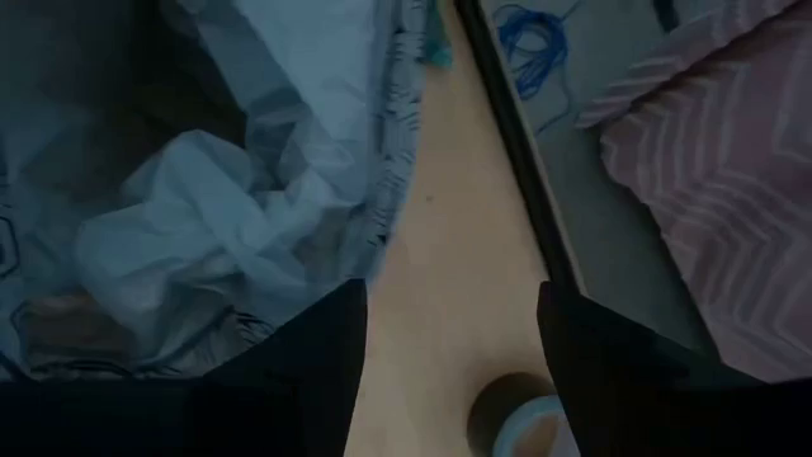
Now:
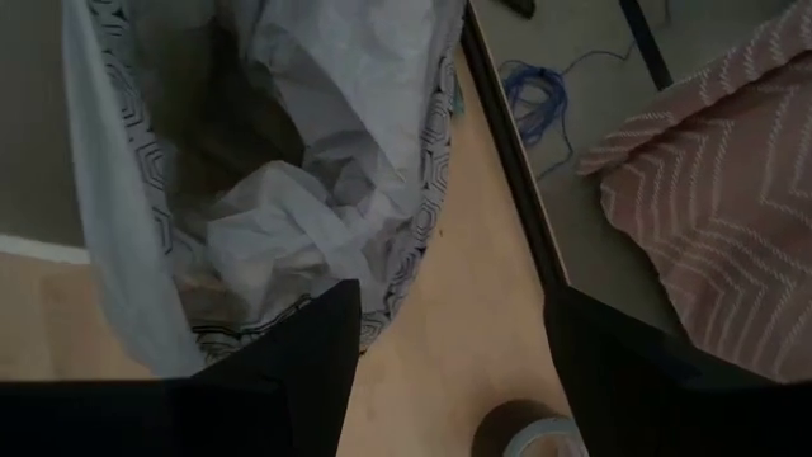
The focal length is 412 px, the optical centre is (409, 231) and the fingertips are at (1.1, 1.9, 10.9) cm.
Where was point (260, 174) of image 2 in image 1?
[164, 151]
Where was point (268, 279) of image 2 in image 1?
[160, 299]
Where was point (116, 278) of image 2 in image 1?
out of view
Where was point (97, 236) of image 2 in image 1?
out of view
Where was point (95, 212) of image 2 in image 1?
out of view
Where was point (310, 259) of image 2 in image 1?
[220, 268]
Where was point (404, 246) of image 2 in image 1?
[360, 235]
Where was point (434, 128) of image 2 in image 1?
[396, 81]
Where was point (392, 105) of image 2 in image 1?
[331, 50]
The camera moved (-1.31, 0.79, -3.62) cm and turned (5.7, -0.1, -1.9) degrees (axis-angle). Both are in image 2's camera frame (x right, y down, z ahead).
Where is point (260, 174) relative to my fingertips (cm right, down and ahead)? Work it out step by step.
Same point in image 1: (164, 151)
Lens distortion: small
With the camera's turn undone = (164, 151) rotated by (-5.7, 0.1, 1.9) degrees = (171, 185)
Shift in x = 171 - 260 = -89 px
Pixels from centre = 171 - 409 = -238 px
Depth = (focal length * move right - pixels from centre * move ahead) / shift = (412 * (-1.31) - (-238) * (-3.62)) / (-89) = (-539.72 - 861.56) / (-89) = -1401.28 / (-89) = 15.7 cm
Right of the camera = (x - centre x) * depth / focal length = (260 - 409) * 15.7 / 412 = -5.7 cm
Down from the camera = (y - centre y) * depth / focal length = (174 - 231) * 15.7 / 412 = -2.2 cm
Offset = (right, down, depth) - fingertips = (-5.7, -2.2, 15.7) - (1.1, 1.9, 10.9) = (-6.8, -4.1, 4.8) cm
Between the fingers? no
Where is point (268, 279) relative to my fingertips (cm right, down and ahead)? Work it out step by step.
Same point in image 1: (160, 299)
Lens distortion: small
With the camera's turn undone = (160, 299) rotated by (-5.7, 0.1, 1.9) degrees = (153, 333)
Shift in x = 153 - 268 = -115 px
Pixels from centre = 153 - 409 = -256 px
Depth = (focal length * move right - pixels from centre * move ahead) / shift = (412 * (-1.31) - (-256) * (-3.62)) / (-115) = (-539.72 - 926.72) / (-115) = -1466.44 / (-115) = 12.8 cm
Right of the camera = (x - centre x) * depth / focal length = (268 - 409) * 12.8 / 412 = -4.4 cm
Down from the camera = (y - centre y) * depth / focal length = (279 - 231) * 12.8 / 412 = 1.5 cm
Offset = (right, down, depth) - fingertips = (-4.4, 1.5, 12.8) - (1.1, 1.9, 10.9) = (-5.5, -0.4, 1.9) cm
Between the fingers? no
